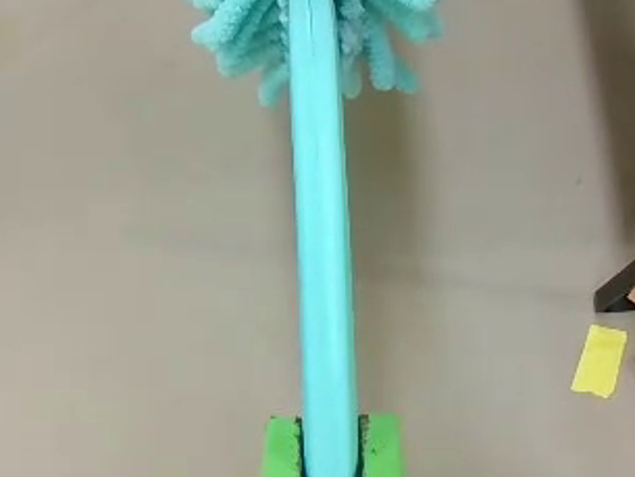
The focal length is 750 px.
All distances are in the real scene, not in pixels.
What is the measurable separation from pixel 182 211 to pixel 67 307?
0.292 ft

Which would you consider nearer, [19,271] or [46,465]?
[46,465]

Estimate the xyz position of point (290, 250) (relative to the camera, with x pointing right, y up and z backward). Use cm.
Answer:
(-1.5, -0.7, -42.2)

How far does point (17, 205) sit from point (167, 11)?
15.9 cm

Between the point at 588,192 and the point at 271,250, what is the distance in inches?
7.27

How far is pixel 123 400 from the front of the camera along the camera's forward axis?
0.408m

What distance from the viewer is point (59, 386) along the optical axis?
41.4 cm

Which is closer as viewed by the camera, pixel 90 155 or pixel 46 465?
pixel 46 465

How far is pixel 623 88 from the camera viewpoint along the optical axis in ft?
1.403

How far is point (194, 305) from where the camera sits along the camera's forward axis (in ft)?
1.375

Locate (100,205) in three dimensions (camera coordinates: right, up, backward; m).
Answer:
(-0.131, 0.020, -0.441)

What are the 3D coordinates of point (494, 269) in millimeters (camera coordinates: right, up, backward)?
(98, -17, -407)

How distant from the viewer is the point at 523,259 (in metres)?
0.407

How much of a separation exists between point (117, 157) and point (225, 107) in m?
0.073

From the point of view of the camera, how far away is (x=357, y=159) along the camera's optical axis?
432mm

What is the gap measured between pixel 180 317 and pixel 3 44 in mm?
237

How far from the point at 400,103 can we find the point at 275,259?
0.118 m

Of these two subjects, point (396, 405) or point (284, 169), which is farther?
point (284, 169)

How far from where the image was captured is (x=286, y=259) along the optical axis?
1.381 ft

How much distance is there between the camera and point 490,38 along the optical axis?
1.459 ft

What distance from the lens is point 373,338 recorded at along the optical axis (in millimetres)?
404
